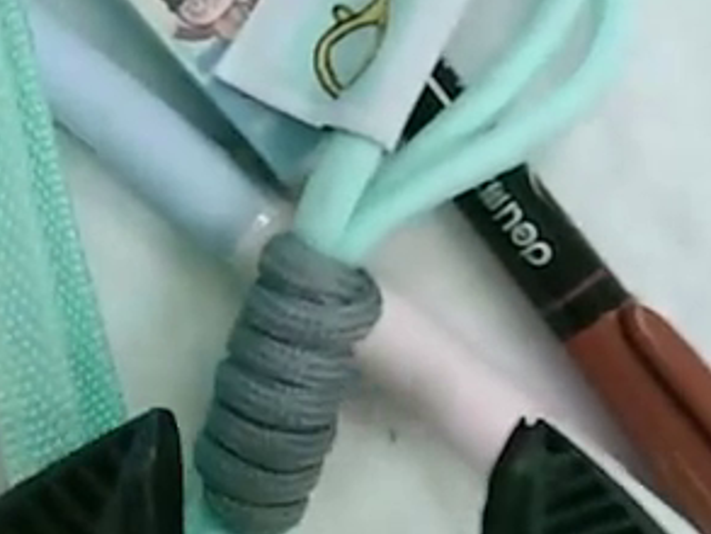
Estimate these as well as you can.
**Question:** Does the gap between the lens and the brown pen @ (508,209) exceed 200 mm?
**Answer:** No.

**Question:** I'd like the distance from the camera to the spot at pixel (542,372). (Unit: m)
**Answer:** 0.152 m.

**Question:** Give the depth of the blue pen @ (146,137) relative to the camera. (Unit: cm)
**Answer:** 14.8 cm.

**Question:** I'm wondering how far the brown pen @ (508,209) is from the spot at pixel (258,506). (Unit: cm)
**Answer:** 5.0 cm.

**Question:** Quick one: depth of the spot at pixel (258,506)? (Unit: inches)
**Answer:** 5.4 in.

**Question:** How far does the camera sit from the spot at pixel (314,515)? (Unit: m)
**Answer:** 0.155 m.

